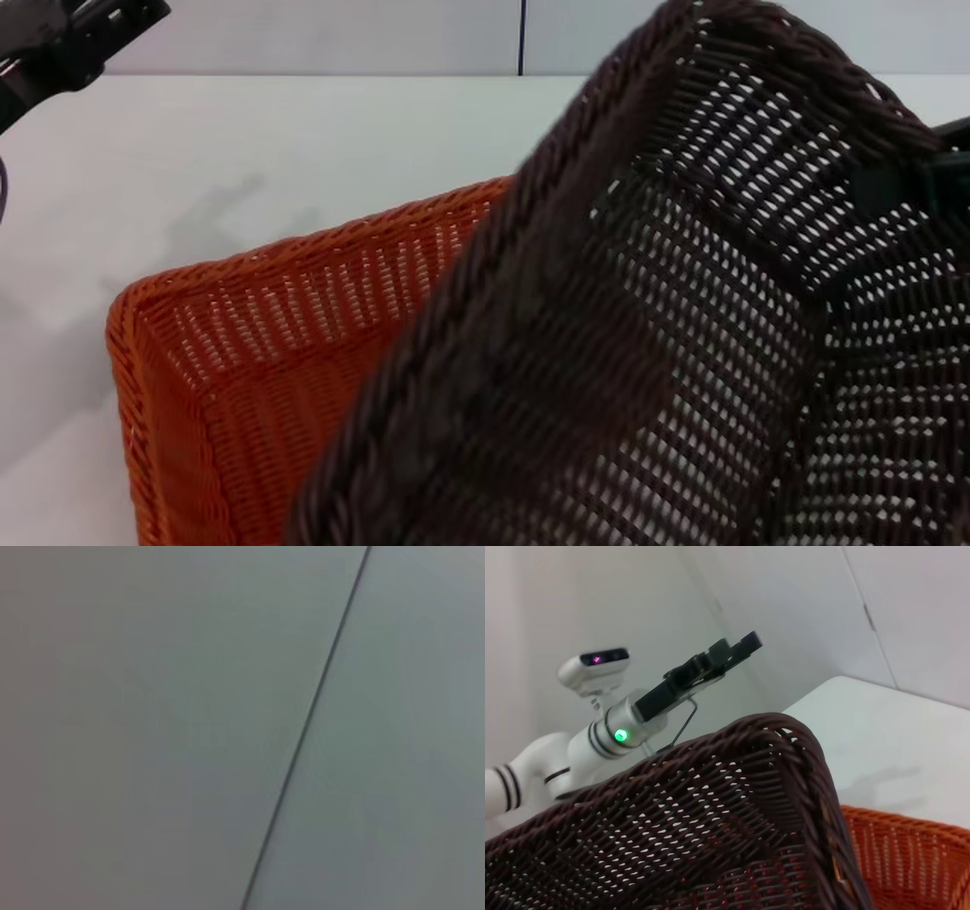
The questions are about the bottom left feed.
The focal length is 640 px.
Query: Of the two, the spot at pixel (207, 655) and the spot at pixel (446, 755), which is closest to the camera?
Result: The spot at pixel (207, 655).
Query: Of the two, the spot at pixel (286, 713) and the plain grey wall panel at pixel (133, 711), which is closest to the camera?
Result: The plain grey wall panel at pixel (133, 711).
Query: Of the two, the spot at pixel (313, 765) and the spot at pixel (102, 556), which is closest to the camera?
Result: The spot at pixel (102, 556).
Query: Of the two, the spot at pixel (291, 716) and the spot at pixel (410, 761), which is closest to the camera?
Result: The spot at pixel (291, 716).
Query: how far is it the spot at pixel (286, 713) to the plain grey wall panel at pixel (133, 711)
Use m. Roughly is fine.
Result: Approx. 0.14 m.
